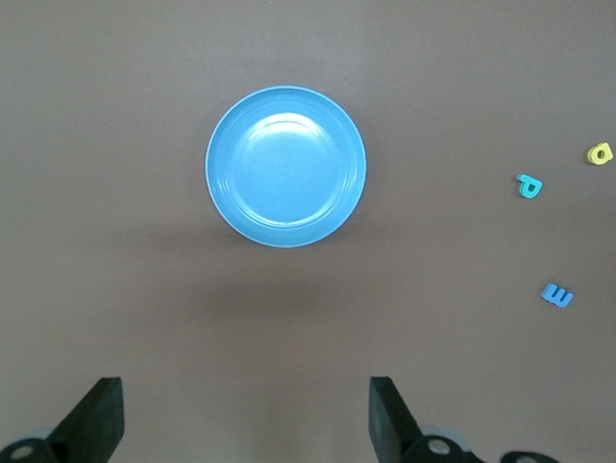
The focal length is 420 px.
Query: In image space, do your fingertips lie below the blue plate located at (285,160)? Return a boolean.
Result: True.
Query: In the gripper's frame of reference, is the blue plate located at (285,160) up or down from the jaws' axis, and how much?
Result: 11.4 centimeters up.
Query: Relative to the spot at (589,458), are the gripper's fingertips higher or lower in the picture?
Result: Higher.
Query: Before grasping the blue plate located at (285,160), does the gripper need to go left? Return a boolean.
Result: False
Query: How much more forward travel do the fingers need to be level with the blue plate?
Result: 37.7 centimeters.
